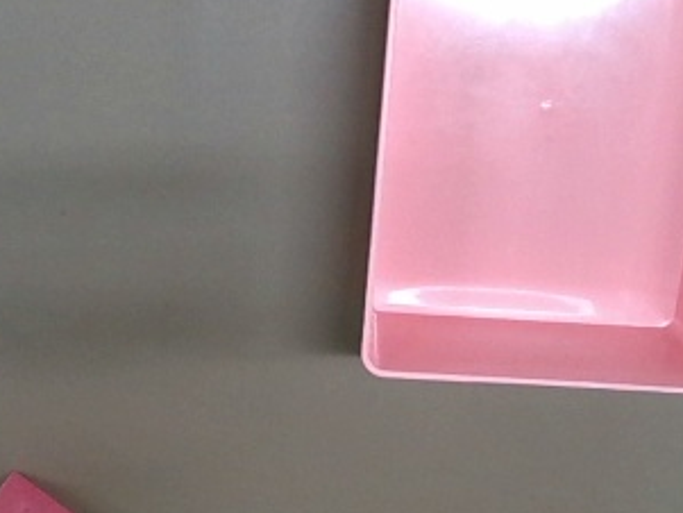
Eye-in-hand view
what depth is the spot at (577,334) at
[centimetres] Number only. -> 62
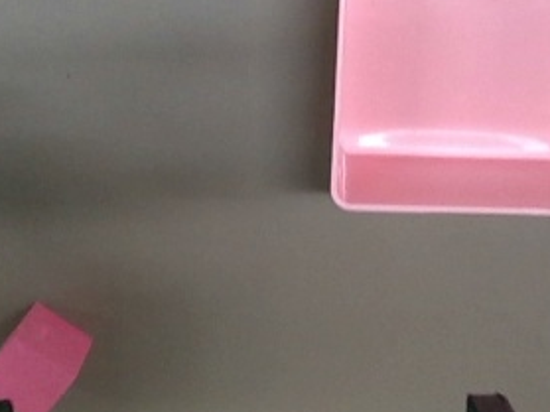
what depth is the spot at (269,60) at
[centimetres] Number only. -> 59
